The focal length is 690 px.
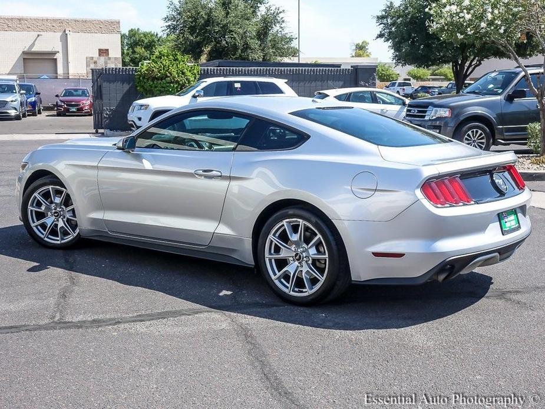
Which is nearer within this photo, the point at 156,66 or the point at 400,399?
the point at 400,399

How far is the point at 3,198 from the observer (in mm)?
9852

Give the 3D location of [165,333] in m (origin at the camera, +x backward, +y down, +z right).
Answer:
(-4.68, 0.88, -0.72)

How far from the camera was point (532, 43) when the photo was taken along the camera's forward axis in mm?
33344

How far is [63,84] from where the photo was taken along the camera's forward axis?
139 ft

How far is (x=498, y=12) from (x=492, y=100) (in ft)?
6.25

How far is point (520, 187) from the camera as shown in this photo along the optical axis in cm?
554

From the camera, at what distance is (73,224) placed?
269 inches

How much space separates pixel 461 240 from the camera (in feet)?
15.8

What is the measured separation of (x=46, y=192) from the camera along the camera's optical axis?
6.91 m

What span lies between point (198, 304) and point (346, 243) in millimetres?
1262

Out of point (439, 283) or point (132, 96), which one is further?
point (132, 96)

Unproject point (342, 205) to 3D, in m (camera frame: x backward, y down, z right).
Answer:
(-4.95, 0.01, 0.50)

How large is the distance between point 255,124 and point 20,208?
9.43 feet

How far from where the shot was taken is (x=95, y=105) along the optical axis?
2370cm

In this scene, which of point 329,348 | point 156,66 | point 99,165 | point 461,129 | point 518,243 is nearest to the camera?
point 329,348

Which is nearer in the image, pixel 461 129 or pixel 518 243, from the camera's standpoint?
pixel 518 243

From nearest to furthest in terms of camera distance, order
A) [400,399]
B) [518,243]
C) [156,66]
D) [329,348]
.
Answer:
[400,399] → [329,348] → [518,243] → [156,66]

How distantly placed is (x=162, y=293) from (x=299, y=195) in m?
1.41

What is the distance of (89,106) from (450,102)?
987 inches

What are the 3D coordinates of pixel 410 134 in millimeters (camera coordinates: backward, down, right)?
(-5742, -581, 1152)

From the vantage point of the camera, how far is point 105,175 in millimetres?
6391

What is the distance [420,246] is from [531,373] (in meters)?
1.12
